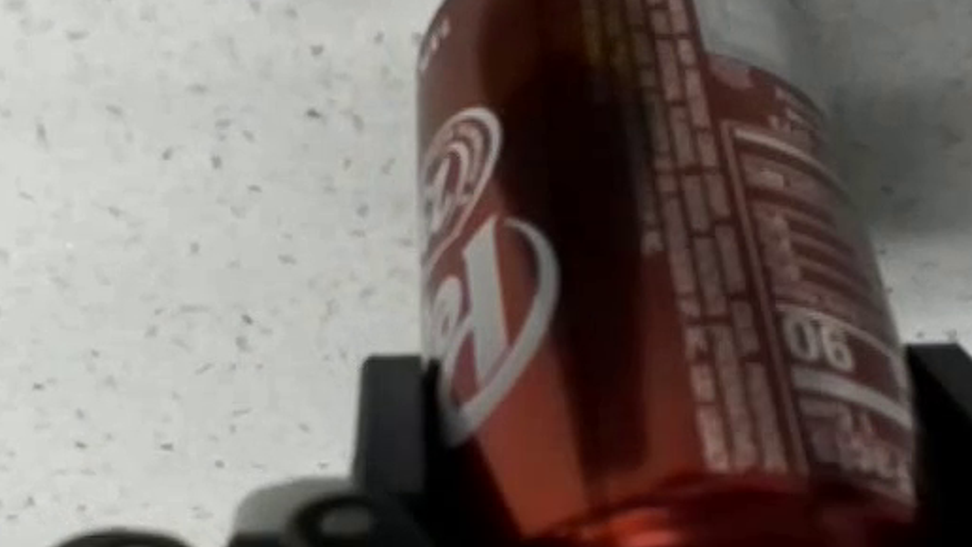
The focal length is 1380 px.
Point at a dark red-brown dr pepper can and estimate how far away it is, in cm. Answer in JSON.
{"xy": [663, 346], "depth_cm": 14.0}
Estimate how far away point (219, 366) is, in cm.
26.4
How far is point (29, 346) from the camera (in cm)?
26.1
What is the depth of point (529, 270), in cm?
15.2
